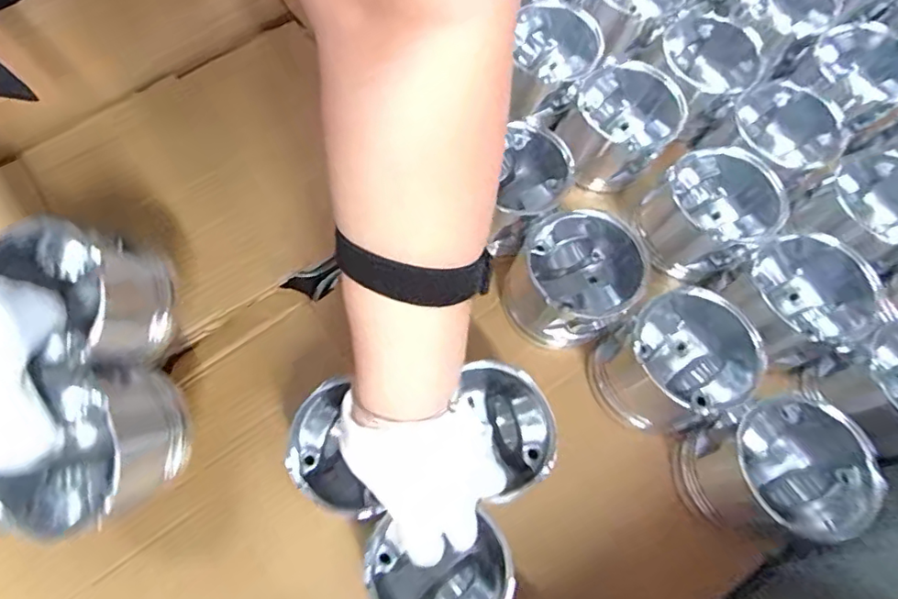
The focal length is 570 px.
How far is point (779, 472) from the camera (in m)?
0.383
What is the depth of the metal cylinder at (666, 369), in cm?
45.0
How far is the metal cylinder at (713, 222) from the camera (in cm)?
50.4
